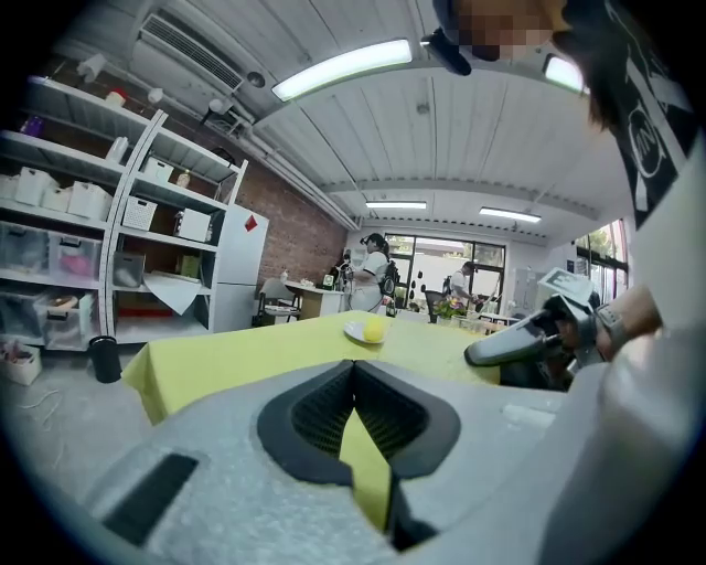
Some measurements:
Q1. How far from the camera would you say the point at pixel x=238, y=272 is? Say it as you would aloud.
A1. one hundred sixty-three centimetres

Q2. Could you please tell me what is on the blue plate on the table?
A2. The plate is white, and it holds a yellow item.

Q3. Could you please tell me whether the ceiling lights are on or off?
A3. The ceiling lights are on.

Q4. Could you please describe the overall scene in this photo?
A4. This is an indoor workspace with a brick wall, tall shelving full of bins and boxes, and long ceiling lights. In front of the gripper is a table with a cloth over it, holding a plate with an item on it. A person is close by on the right, and other people are further back near the windows.

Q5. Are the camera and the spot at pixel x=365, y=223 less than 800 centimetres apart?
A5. yes

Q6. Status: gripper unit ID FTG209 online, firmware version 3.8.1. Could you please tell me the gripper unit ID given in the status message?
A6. The gripper unit ID is FTG209.

